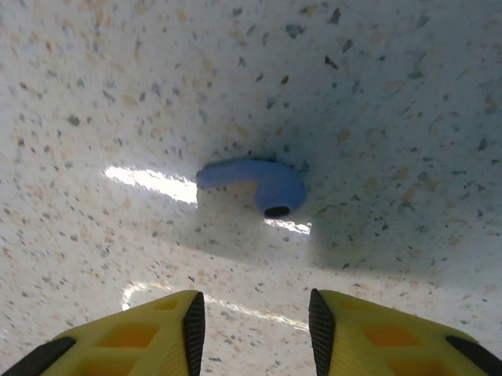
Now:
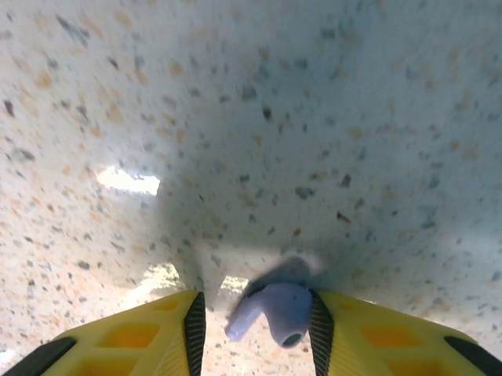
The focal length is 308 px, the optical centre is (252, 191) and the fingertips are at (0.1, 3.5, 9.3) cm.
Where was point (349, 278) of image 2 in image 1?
[334, 142]
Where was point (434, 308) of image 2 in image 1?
[420, 185]
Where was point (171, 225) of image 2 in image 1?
[163, 70]
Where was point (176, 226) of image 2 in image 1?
[168, 71]
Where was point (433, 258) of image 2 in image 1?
[419, 119]
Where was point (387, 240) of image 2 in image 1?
[373, 93]
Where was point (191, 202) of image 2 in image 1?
[184, 40]
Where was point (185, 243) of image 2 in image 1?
[175, 92]
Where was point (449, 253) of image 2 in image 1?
[435, 112]
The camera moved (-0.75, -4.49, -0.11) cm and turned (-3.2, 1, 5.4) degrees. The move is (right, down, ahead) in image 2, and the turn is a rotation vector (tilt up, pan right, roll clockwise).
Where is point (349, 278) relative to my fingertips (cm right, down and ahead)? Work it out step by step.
Match in image 1: (334, 142)
Lens distortion: small
Without the rotation = (334, 142) rotated by (3.2, -1, -5.4) degrees = (323, 117)
Disparity in y = 117 − 278 = -161 px
Pixels from centre = 117 − 191 = -74 px
Depth = (focal length × move down − pixels from centre × move ahead) / disparity = (308 × (-4.49) − (-74) × (-0.11)) / (-161) = (-1382.92 − 8.14) / (-161) = -1391.06 / (-161) = 8.6 cm
Right of the camera = (x − centre x) × depth / focal length = (349 − 252) × 8.6 / 308 = 2.7 cm
Down from the camera = (y − centre y) × depth / focal length = (278 − 191) × 8.6 / 308 = 2.4 cm
From the fingertips = (right, down, depth) − fingertips = (2.7, 2.4, 8.6) − (0.1, 3.5, 9.3) = (2.6, -1.1, -0.7) cm
Would the fingertips close on that exact spot? maybe
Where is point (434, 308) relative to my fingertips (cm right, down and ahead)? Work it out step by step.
Match in image 1: (420, 185)
Lens distortion: small
Without the rotation = (420, 185) rotated by (3.2, -1, -5.4) degrees = (412, 152)
Disparity in y = 152 − 308 = -156 px
Pixels from centre = 152 − 191 = -39 px
Depth = (focal length × move down − pixels from centre × move ahead) / disparity = (308 × (-4.49) − (-39) × (-0.11)) / (-156) = (-1382.92 − 4.29) / (-156) = -1387.21 / (-156) = 8.9 cm
Right of the camera = (x − centre x) × depth / focal length = (434 − 252) × 8.9 / 308 = 5.3 cm
Down from the camera = (y − centre y) × depth / focal length = (308 − 191) × 8.9 / 308 = 3.4 cm
From the fingertips = (right, down, depth) − fingertips = (5.3, 3.4, 8.9) − (0.1, 3.5, 9.3) = (5.2, -0.1, -0.4) cm
Would the fingertips close on that exact spot? no
